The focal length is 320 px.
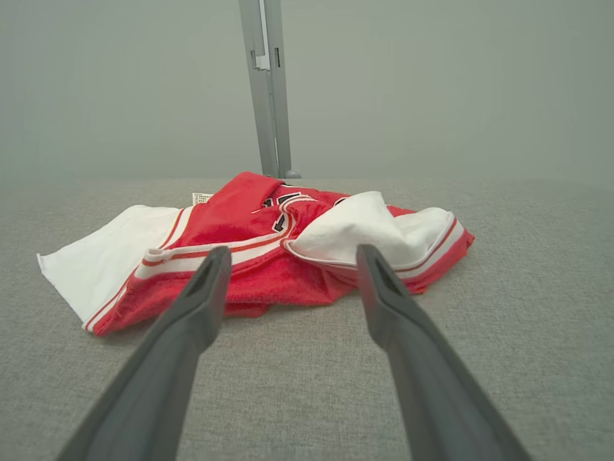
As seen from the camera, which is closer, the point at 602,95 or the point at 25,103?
the point at 602,95

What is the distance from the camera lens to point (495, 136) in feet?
2.18

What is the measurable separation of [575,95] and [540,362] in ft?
2.09

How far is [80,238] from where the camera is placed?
0.32m

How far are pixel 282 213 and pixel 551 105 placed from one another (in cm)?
63.8

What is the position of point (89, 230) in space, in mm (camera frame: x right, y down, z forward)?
(-241, 0, 331)

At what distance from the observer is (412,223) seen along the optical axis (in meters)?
0.24

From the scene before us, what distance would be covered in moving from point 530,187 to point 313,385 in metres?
0.37

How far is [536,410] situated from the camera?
0.583ft

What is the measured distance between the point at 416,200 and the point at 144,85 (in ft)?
2.06

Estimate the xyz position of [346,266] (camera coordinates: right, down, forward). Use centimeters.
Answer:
(2.7, 2.5, 21.5)

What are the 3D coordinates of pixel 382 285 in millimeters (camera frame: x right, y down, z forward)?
(21, 15, 89)

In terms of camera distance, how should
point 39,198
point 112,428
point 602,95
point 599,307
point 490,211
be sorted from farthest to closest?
point 602,95 > point 39,198 > point 490,211 > point 599,307 > point 112,428

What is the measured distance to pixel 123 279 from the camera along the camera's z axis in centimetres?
24.8

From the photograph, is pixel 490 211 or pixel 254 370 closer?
pixel 254 370

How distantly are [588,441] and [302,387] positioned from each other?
0.494ft

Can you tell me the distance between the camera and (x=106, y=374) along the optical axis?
0.19 metres

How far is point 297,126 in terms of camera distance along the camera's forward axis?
69.7cm

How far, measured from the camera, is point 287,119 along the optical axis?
2.262 ft

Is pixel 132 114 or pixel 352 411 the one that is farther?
pixel 132 114

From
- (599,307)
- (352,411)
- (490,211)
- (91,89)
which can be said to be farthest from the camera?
(91,89)

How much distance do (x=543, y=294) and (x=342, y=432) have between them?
0.18 metres

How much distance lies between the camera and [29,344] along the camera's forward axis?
211 mm
